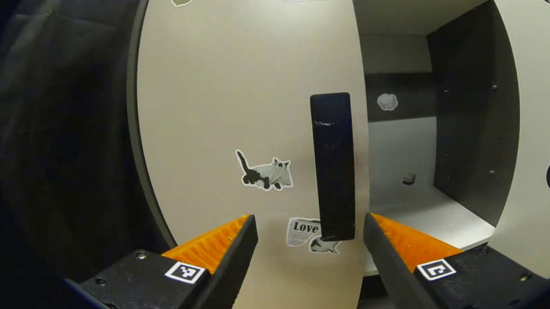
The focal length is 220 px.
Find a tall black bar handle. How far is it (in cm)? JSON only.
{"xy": [331, 104], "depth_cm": 15.5}
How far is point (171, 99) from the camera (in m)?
0.199
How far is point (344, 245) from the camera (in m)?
0.208
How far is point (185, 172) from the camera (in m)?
0.206
